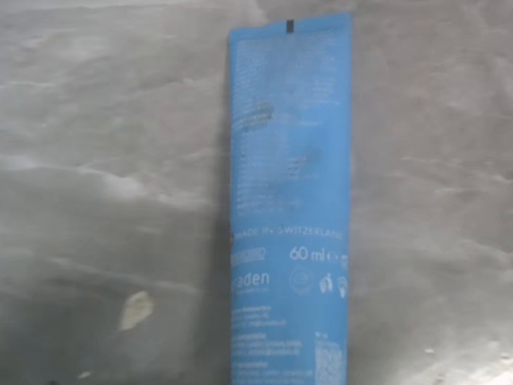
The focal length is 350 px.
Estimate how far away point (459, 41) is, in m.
0.132
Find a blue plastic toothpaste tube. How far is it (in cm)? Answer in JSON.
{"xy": [289, 58], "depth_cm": 10.9}
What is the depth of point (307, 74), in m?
0.107
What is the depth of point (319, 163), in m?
0.100
